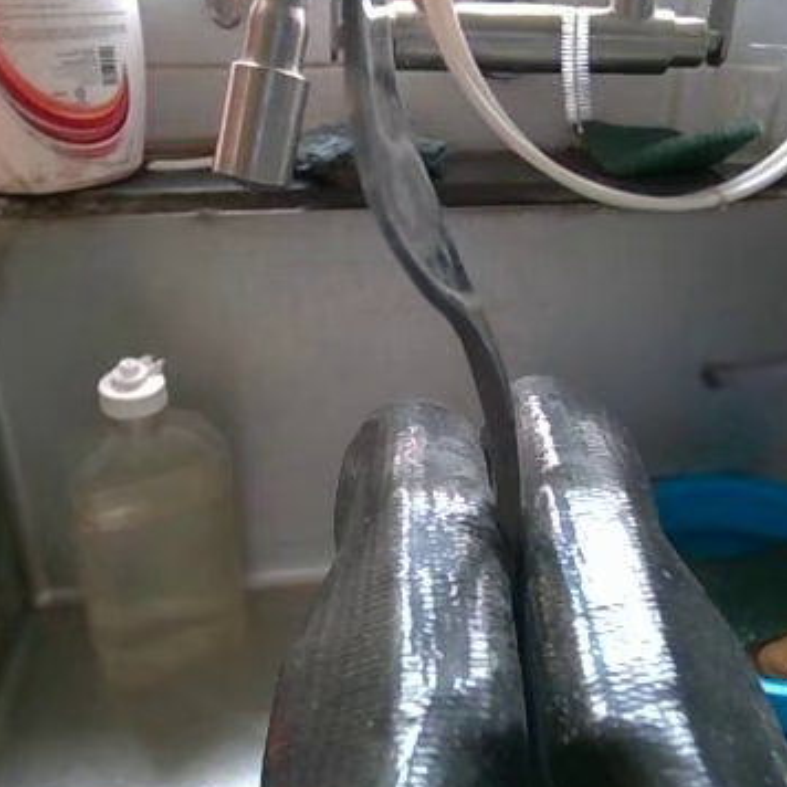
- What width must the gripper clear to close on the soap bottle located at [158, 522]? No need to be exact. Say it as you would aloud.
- seven centimetres
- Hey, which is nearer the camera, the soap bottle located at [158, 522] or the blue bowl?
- the soap bottle
